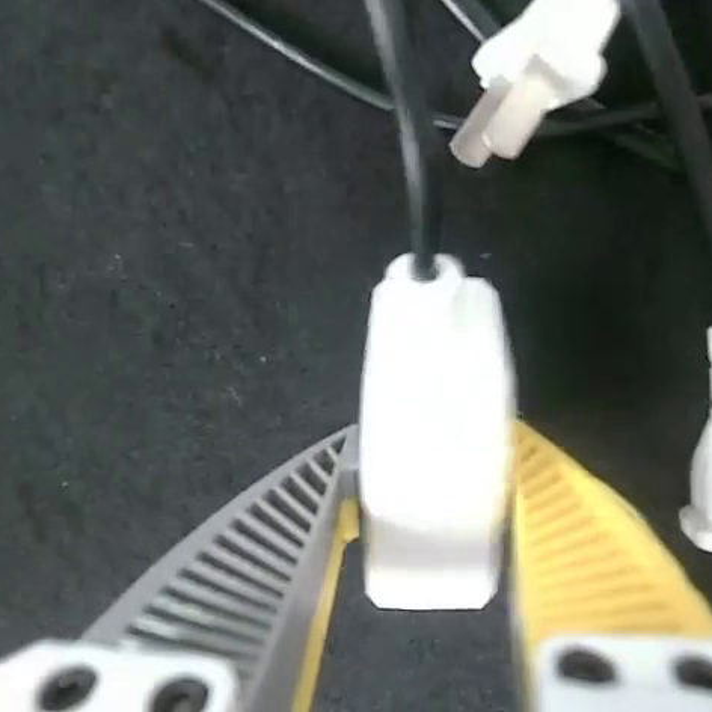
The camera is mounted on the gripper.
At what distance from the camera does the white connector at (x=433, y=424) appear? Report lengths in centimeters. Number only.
10
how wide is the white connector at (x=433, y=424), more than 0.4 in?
yep
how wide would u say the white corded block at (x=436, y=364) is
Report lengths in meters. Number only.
0.02
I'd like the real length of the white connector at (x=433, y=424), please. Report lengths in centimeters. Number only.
6
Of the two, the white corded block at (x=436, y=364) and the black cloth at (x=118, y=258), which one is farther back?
black cloth
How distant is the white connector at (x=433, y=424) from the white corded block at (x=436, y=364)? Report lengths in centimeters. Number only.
1
